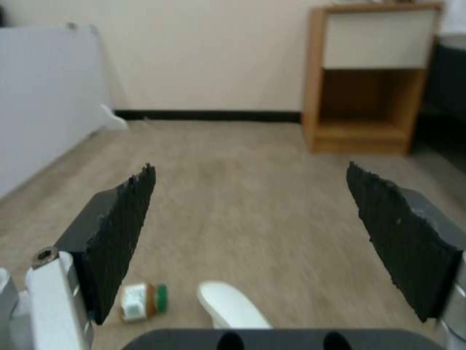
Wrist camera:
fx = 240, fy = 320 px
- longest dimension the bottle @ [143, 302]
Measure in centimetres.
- 9 cm, roughly.
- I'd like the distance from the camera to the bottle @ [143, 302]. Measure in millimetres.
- It's 491 mm away.
